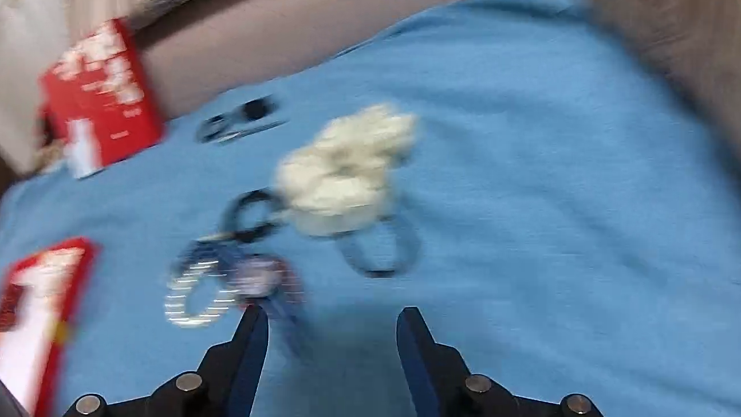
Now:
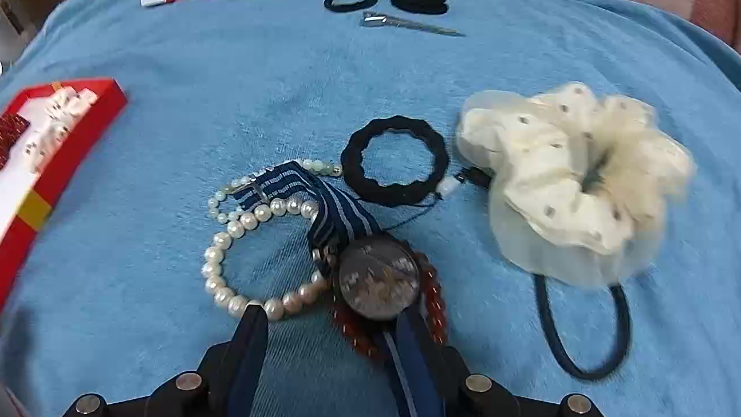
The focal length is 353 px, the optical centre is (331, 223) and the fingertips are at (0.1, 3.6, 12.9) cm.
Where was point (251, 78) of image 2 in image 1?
[167, 205]
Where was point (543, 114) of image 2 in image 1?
[309, 151]
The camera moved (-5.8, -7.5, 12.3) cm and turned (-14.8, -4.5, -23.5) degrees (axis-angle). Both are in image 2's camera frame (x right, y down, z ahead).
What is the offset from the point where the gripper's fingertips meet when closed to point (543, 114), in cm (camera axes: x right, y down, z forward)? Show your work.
In image 1: (309, 151)
Lens distortion: too large to triangulate
Depth ≈ 13.5 cm
Right of the camera ≈ 9.8 cm
Down from the camera ≈ -5.0 cm
Offset = (right, down, depth) − fingertips = (9.8, -5.0, 13.5) − (0.1, 3.6, 12.9) = (9.7, -8.6, 0.6) cm
Is that point where the fingertips would close? no
